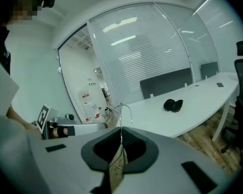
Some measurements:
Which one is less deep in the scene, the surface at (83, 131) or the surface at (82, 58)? the surface at (83, 131)
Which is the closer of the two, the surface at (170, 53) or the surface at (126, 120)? the surface at (126, 120)
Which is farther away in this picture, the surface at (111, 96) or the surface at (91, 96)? the surface at (91, 96)
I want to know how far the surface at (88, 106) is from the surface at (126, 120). 53.2 inches
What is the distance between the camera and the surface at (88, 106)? 58.5 inches
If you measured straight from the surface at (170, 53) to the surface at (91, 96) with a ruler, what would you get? 73.6 inches
